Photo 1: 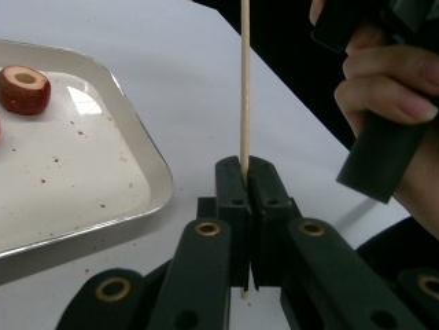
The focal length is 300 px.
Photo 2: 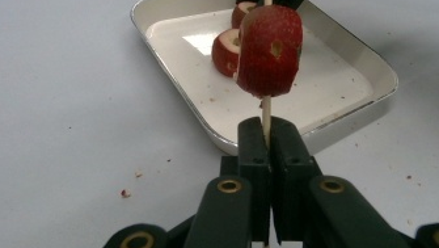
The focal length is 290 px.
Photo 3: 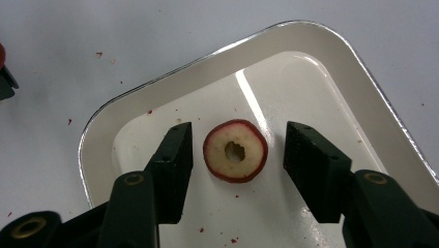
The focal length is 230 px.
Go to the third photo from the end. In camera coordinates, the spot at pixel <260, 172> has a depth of four inches.
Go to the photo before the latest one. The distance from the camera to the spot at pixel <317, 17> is nine inches.
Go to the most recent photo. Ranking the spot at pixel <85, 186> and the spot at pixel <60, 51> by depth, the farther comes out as the spot at pixel <60, 51>.
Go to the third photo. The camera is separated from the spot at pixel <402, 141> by four inches.
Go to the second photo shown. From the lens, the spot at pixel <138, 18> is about eight inches away.
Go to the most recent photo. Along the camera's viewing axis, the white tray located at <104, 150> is five inches out.
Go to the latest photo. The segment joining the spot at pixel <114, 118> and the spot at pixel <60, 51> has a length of three inches.
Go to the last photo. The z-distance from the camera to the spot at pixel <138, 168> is five inches.
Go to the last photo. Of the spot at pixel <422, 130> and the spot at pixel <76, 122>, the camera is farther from the spot at pixel <76, 122>.
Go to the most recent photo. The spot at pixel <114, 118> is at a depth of five inches.
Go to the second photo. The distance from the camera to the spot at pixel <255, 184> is three inches.
